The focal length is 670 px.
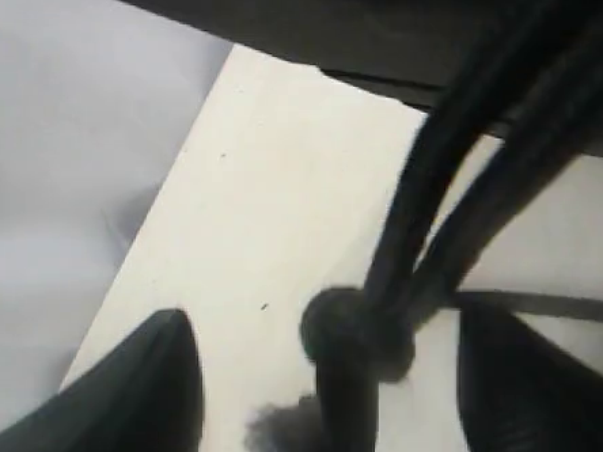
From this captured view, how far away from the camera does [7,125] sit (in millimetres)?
361

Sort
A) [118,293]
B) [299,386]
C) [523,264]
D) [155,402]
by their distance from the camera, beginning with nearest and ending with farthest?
[155,402] → [523,264] → [299,386] → [118,293]

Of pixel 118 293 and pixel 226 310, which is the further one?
pixel 118 293

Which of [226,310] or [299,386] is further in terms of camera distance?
[226,310]

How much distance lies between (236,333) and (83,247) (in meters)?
0.132

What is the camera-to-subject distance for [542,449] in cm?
8.4

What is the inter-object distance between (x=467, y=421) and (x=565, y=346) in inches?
4.96

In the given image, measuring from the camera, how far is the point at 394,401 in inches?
10.98

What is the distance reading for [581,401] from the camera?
0.080 m

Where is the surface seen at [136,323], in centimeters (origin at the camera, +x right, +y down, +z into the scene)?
(-10.5, 6.2, 43.2)

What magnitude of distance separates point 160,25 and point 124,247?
15.2 centimetres

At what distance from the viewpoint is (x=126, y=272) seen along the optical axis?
453 mm

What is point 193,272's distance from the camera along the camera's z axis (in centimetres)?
39.9

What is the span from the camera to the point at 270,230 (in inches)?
13.95

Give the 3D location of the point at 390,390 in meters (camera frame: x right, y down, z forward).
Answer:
(0.037, 0.069, 0.282)

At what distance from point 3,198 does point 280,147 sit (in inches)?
6.31

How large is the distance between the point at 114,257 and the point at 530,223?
0.958 feet

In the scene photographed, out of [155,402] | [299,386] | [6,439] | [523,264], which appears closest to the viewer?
[6,439]

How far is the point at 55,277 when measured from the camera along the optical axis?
1.407 ft

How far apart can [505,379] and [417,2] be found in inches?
2.14

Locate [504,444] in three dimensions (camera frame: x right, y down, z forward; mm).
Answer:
(30, 32, 99)

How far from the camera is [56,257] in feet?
1.387

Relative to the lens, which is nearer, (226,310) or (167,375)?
(167,375)
